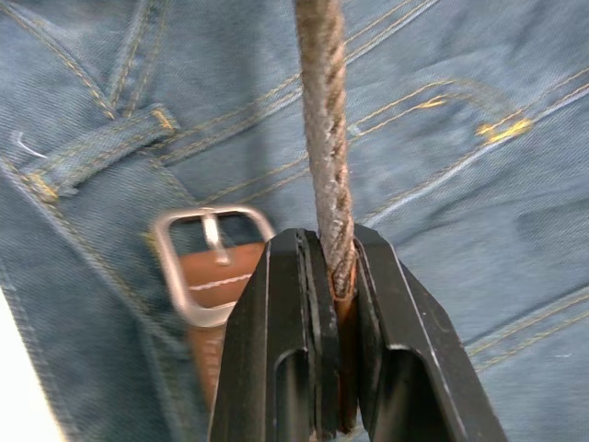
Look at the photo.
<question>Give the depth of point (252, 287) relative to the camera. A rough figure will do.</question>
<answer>7cm</answer>
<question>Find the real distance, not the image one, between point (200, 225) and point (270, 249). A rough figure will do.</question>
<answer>8cm</answer>
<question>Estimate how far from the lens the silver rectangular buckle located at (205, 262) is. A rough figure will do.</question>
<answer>12cm</answer>
